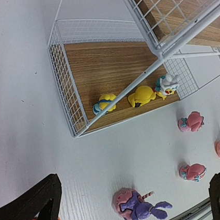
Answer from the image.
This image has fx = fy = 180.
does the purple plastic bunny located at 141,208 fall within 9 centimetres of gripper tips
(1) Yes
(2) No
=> (2) No
